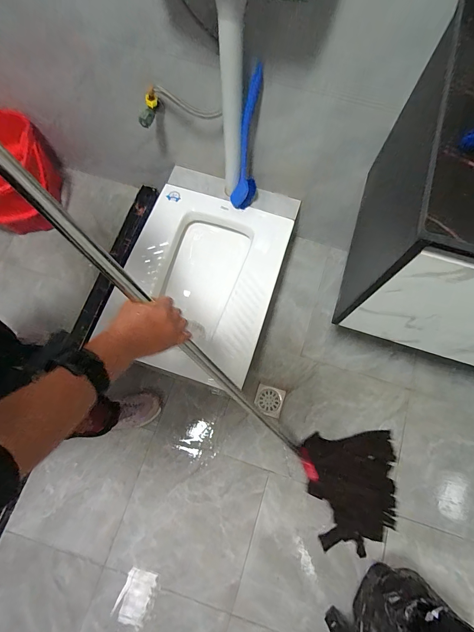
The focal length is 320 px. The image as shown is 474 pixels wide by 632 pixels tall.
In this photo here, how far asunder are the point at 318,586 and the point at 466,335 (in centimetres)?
88.9

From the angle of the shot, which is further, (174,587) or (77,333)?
(174,587)

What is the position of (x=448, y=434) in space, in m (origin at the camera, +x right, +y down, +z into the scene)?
(0.724, 0.406, 1.079)

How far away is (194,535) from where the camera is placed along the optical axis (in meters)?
1.00

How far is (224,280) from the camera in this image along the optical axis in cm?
116.6

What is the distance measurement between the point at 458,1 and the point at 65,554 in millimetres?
1616

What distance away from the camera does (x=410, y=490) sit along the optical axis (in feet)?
3.39

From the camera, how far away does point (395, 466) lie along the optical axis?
1.05 metres

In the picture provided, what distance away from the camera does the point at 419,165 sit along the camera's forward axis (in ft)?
2.15

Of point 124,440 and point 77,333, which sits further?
point 124,440

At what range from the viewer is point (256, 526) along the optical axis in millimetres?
1005

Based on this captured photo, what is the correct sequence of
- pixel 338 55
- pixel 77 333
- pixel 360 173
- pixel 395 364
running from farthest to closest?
pixel 395 364, pixel 360 173, pixel 338 55, pixel 77 333

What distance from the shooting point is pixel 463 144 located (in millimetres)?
406

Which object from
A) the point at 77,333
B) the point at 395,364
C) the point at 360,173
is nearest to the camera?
the point at 77,333

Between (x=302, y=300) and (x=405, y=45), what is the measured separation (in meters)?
0.78

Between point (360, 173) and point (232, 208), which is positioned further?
point (232, 208)

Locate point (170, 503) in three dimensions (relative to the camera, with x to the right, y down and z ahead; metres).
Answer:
(-0.211, 0.596, 1.016)

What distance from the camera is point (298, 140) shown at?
35.42 inches

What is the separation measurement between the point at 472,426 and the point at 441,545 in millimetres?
390

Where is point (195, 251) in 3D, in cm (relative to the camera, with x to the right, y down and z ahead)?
(-14.9, -23.2, 114.9)

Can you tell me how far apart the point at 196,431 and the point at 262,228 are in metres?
0.72

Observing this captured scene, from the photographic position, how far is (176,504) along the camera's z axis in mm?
1016

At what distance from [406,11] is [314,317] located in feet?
2.81
